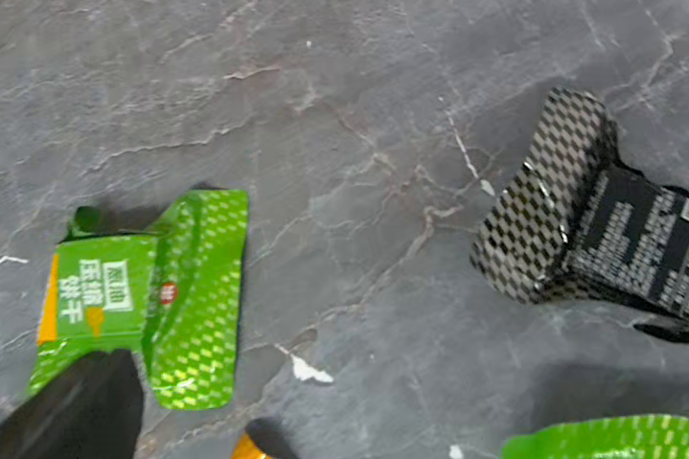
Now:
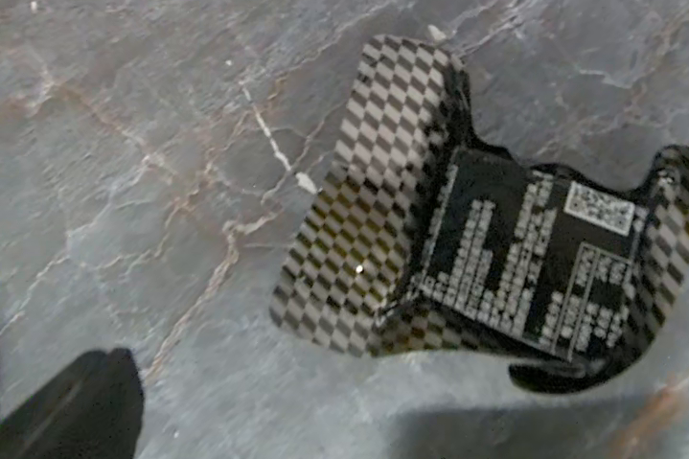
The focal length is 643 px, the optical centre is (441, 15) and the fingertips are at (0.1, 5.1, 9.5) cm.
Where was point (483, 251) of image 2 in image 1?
[622, 237]
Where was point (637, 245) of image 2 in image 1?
out of view
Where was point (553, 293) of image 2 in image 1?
[670, 271]
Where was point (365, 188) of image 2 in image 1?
[543, 182]
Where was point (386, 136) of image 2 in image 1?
[561, 150]
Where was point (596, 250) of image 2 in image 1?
out of view
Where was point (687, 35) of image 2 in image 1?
out of view
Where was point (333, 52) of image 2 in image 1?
[515, 100]
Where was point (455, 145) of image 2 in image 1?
[604, 168]
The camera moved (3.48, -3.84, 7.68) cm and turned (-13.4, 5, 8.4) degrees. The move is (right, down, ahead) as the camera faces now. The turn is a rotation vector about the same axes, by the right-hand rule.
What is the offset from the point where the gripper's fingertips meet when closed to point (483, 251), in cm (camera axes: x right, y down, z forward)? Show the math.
Same point in image 1: (622, 237)
Lens distortion: small
Corrected for the turn = (622, 237) rotated by (13.4, -5, -8.4) degrees = (574, 54)
Shift in y = 54 - 251 = -197 px
Pixels from centre = 54 - 15 = 39 px
Depth = (focal length * move down - pixels from centre * move ahead) / shift = (643 * (-3.84) - 39 * 7.68) / (-197) = (-2469.12 - 299.52) / (-197) = -2768.64 / (-197) = 14.1 cm
Right of the camera: about 0.9 cm
Down from the camera: about 4.8 cm
From the fingertips = (right, down, depth) - fingertips = (0.9, 4.8, 14.1) - (0.1, 5.1, 9.5) = (0.8, -0.3, 4.6) cm
Is that point where the fingertips would close? no
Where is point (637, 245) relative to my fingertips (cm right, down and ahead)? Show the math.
Same point in image 1: out of view, so can't triangulate
Estimated depth: about 13.3 cm
Right of the camera: about 4.1 cm
Down from the camera: about 4.4 cm
From the fingertips = (right, down, depth) - fingertips = (4.1, 4.4, 13.3) - (0.1, 5.1, 9.5) = (4.0, -0.7, 3.8) cm
Is that point where the fingertips would close? no
